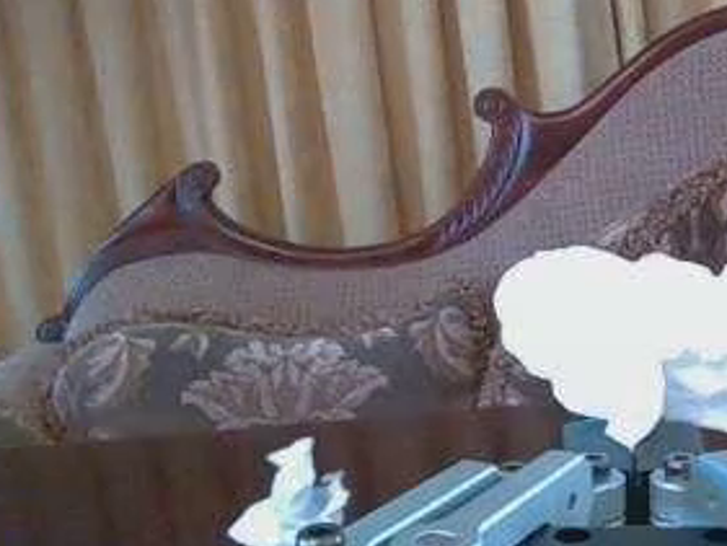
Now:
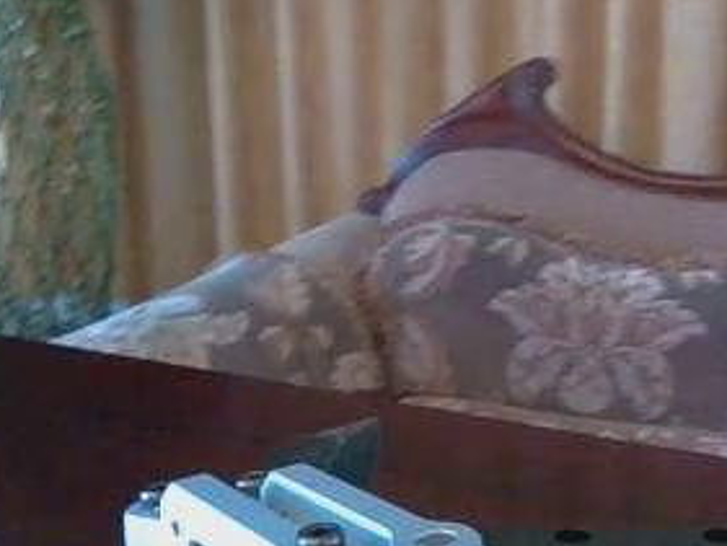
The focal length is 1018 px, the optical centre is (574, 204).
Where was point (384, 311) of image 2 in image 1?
[72, 428]
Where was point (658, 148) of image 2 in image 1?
[336, 230]
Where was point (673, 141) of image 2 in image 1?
[348, 221]
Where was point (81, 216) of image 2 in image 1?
out of view
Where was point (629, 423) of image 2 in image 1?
hidden
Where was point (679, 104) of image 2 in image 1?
[351, 188]
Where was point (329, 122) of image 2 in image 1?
out of view
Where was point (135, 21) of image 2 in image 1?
out of view
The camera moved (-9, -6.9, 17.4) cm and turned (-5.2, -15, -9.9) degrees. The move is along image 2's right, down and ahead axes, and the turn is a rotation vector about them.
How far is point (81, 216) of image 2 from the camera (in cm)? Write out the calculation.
Same point in image 1: out of view, so can't triangulate
Estimated depth ≈ 216.6 cm
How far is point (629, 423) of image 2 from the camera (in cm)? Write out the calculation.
Same point in image 1: hidden, so can't triangulate
Estimated depth ≈ 146.9 cm
